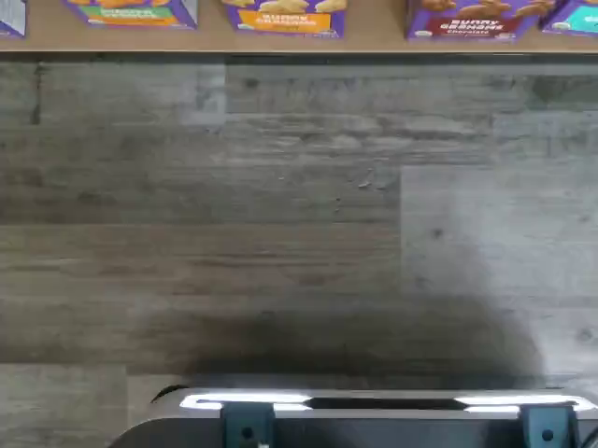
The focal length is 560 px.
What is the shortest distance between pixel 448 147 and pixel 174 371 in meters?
0.499

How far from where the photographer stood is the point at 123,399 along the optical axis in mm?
801

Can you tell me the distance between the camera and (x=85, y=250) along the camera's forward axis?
80.3cm

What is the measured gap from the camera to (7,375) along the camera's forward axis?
80.6 cm

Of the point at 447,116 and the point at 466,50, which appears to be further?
the point at 447,116

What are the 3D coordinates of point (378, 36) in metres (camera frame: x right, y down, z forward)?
(0.092, -0.252, 0.723)

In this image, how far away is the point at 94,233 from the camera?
803 mm

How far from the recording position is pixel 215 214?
31.43 inches

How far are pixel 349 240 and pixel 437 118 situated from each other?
21.0 cm

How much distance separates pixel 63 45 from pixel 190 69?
0.164 metres

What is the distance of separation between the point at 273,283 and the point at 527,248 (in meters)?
0.358

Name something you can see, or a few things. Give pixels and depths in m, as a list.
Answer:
- bottom shelf [373,43]: 0.724 m
- purple box [473,18]: 0.637 m

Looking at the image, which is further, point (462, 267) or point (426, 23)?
point (462, 267)

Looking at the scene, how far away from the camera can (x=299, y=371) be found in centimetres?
79.5

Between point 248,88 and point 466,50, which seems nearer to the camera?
point 466,50

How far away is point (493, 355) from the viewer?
2.592 ft

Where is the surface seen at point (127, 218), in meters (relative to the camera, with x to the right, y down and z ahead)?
(-0.255, -0.022, 0.801)

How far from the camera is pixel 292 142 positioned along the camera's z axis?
795mm
